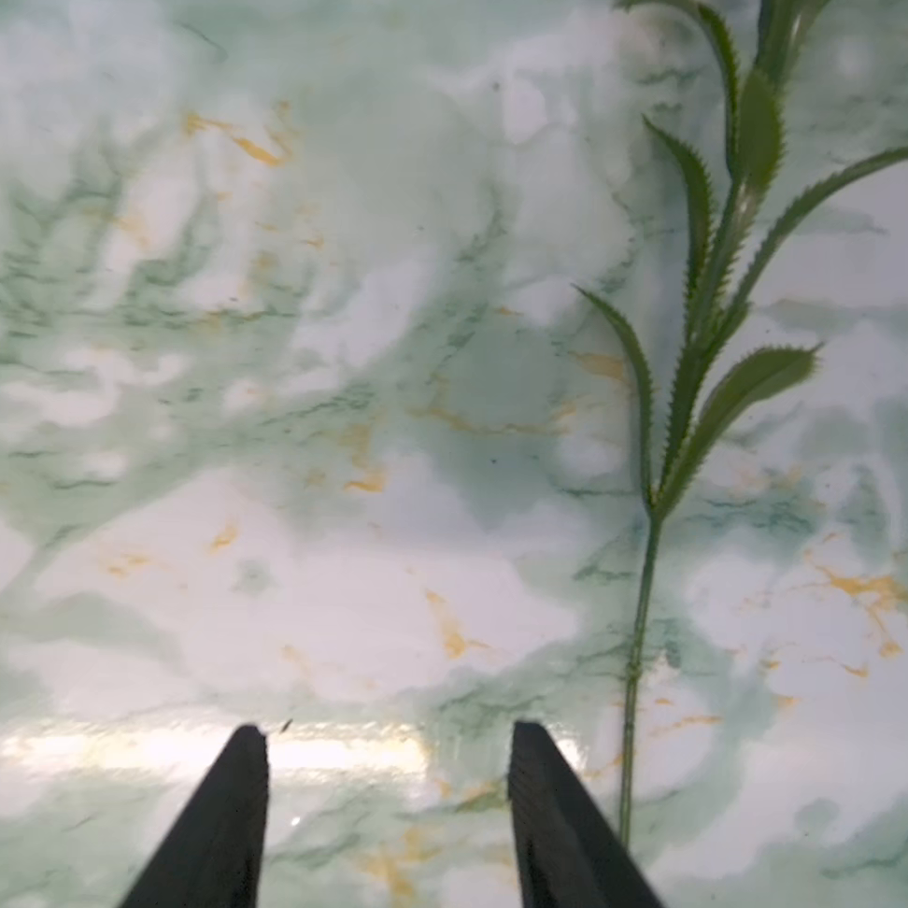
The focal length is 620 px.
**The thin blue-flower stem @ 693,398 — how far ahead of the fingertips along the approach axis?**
2.8 inches

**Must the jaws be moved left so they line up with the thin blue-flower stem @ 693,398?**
No

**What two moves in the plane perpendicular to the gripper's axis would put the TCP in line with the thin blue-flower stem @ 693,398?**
2.9 inches right, 0.9 inches up

